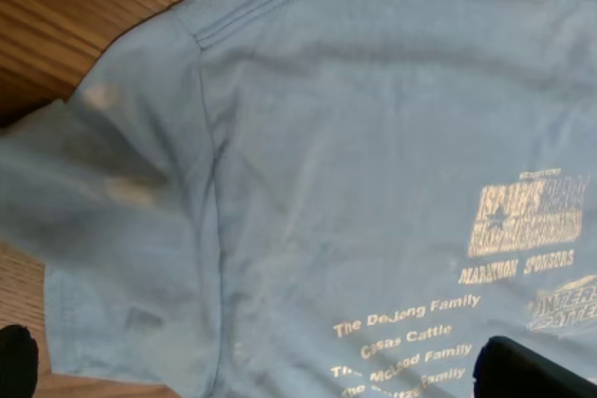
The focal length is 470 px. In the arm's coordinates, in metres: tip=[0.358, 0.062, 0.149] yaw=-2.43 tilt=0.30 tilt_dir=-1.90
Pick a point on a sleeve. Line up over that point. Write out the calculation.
Sleeve: pixel (83, 182)
Going straight down, the gripper lands at: (178, 164)
Error right in the image ≈ -0.046 m
Error up in the image ≈ -0.006 m
Image right, in the arm's axes = (cos(yaw), sin(yaw)) = (cos(-2.43), sin(-2.43)) = (-0.757, -0.653)
Image up, in the arm's axes = (-sin(yaw), cos(yaw)) = (0.653, -0.757)
Move = error right × image right + error up × image up = -0.046 × (-0.757, -0.653) + (-0.006) × (0.653, -0.757) = (0.031, 0.035) m
New position = tip + move = (0.358, 0.062) + (0.031, 0.035) = (0.389, 0.097) m
Distance to move = √(0.031² + 0.035²) = 0.047 m
Already lined up (within 0.02 m)? 0.047 ≥ 0.02, so no
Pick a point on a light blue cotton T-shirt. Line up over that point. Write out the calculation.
Light blue cotton T-shirt: pixel (370, 168)
Going straight down, the gripper lands at: (178, 164)
Error right in the image ≈ 0.110 m
Error up in the image ≈ -0.007 m
Image right, in the arm's axes = (cos(yaw), sin(yaw)) = (cos(-2.43), sin(-2.43)) = (-0.757, -0.653)
Image up, in the arm's axes = (-sin(yaw), cos(yaw)) = (0.653, -0.757)
Move = error right × image right + error up × image up = 0.110 × (-0.757, -0.653) + (-0.007) × (0.653, -0.757) = (-0.088, -0.067) m
New position = tip + move = (0.358, 0.062) + (-0.088, -0.067) = (0.270, -0.005) m
Distance to move = √((-0.088)² + (-0.067)²) = 0.111 m
Already lined up (within 0.02 m)? 0.111 ≥ 0.02, so no
